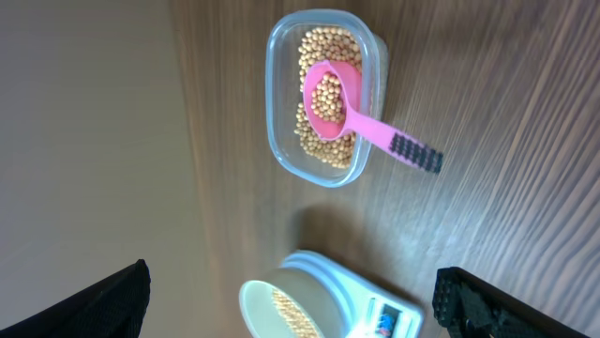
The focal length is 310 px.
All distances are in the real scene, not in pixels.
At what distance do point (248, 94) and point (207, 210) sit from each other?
32.0 cm

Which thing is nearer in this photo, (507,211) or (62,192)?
(507,211)

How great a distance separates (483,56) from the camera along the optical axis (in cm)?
24.7

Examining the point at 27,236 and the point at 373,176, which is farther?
the point at 27,236

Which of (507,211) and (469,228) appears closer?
(507,211)

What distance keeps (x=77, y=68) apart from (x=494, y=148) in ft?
1.71

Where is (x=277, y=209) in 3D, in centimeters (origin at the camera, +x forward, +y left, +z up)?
(49.9, 3.3, -6.7)

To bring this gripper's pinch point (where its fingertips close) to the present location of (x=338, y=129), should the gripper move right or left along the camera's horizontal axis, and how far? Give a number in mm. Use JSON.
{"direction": "right", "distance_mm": 43}

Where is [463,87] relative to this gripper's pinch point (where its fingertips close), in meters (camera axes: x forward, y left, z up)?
(0.169, -0.146, 0.105)

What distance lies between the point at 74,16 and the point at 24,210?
0.28 meters

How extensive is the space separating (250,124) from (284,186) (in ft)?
0.35

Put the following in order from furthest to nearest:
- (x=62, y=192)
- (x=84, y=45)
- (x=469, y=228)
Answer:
(x=62, y=192)
(x=84, y=45)
(x=469, y=228)

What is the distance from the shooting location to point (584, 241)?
246mm

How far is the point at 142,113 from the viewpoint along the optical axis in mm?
512

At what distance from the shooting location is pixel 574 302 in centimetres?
26.7

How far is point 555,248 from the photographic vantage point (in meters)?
0.26

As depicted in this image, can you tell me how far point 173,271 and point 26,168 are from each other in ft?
1.18

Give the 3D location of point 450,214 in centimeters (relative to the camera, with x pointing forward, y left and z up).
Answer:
(31.2, -15.8, -4.7)

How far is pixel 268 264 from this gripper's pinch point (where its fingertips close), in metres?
0.51

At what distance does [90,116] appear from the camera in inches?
17.87

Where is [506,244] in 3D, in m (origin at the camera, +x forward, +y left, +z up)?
(0.286, -0.199, -0.072)

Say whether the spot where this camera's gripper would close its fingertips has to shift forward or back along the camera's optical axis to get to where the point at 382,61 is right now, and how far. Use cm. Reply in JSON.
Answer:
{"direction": "forward", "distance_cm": 17.3}

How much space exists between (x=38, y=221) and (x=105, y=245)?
0.377 ft

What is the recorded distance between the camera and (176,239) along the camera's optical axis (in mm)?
653

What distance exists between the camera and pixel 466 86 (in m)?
0.26

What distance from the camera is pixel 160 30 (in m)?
0.49

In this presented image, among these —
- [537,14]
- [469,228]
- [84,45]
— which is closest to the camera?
[537,14]
